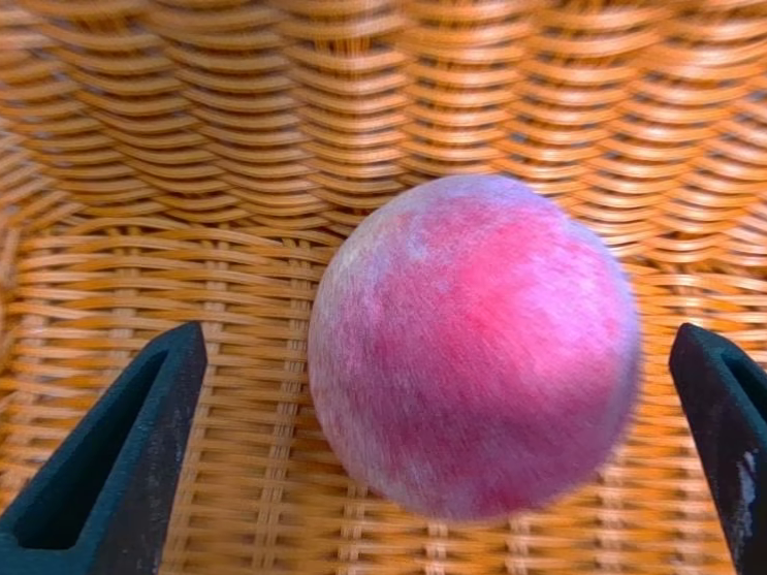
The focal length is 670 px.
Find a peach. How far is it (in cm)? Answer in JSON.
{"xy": [476, 323], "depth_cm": 11.8}
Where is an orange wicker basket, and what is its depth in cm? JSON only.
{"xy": [30, 179], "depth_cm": 17.3}
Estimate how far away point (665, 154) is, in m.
0.153
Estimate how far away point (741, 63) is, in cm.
12.8
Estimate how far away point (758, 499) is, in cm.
9.3
